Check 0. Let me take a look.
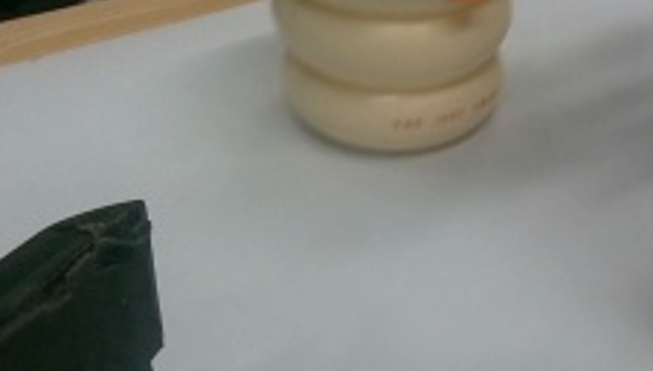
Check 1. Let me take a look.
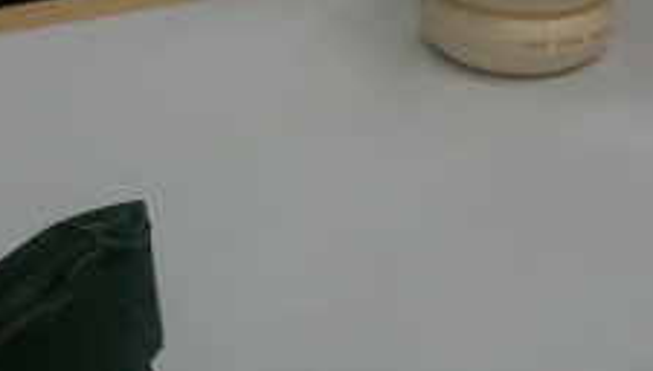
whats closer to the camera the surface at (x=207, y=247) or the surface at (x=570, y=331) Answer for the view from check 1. The surface at (x=570, y=331).
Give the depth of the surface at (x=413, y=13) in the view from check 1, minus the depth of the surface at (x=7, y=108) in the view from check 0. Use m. 0.049 meters.
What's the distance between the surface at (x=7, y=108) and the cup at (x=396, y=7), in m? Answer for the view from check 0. 0.201 meters.
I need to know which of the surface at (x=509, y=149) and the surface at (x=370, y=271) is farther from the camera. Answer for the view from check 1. The surface at (x=509, y=149).
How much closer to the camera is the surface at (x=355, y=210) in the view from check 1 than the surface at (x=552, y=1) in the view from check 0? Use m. 0.141 meters.
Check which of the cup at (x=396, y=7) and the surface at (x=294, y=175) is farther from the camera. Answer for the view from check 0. The surface at (x=294, y=175).
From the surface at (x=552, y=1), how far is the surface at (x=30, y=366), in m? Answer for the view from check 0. 0.381 meters.
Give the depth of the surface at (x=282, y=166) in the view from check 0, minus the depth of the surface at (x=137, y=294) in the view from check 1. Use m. 0.195 meters.
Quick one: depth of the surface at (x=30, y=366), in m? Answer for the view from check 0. 0.065 meters.
